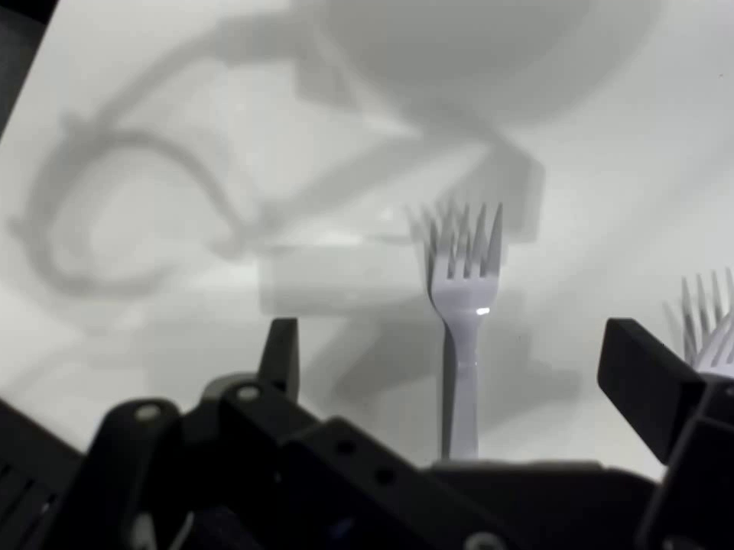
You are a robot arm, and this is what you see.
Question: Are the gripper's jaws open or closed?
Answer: The jaws are open, with a wide gap between them.

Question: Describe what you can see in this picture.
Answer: A black gripper reaches in from the bottom of the view over a white surface. A pale fork lies between its jaws, and part of another fork shows at the right edge. Soft grey shadows fall across much of the surface.

Question: Check whether the distance from the camera to the tabletop @ column 651, row 215 is below 10 centimetres. Answer yes or no.
Answer: No.

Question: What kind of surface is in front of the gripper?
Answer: A plain white surface

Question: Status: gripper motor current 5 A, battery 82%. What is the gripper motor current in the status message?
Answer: The gripper motor current is 5 A.

